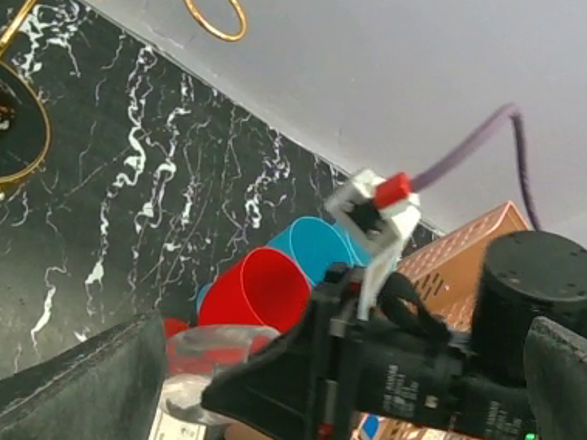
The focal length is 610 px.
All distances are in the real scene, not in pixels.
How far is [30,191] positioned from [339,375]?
41.9 cm

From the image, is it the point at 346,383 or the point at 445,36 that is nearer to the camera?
the point at 346,383

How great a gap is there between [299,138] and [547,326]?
2.796 feet

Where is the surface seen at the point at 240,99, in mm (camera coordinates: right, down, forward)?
(-75, -175, 910)

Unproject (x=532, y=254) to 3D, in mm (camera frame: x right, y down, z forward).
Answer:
(112, 16, 276)

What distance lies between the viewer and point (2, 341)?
524mm

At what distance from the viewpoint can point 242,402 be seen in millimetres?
365

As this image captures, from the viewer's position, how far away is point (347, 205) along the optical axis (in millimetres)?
313

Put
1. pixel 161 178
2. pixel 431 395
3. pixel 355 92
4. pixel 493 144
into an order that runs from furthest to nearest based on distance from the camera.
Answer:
pixel 493 144 → pixel 355 92 → pixel 161 178 → pixel 431 395

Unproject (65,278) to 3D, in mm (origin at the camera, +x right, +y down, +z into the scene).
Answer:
(-214, 55, 591)

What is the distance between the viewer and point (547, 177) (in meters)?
1.05

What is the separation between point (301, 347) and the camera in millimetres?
333

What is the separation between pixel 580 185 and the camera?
3.486ft

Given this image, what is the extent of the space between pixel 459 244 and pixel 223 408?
399 millimetres

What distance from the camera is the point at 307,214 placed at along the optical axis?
89.3cm

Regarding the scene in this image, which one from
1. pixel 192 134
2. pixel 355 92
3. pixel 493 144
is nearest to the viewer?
pixel 192 134

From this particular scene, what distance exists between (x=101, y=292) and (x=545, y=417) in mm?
541

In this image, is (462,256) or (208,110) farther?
(208,110)

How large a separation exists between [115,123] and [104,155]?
0.175ft

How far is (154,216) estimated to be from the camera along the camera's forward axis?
2.293 ft

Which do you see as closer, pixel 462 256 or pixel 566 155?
pixel 462 256

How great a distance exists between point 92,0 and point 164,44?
10.3cm

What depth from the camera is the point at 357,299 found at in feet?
1.05
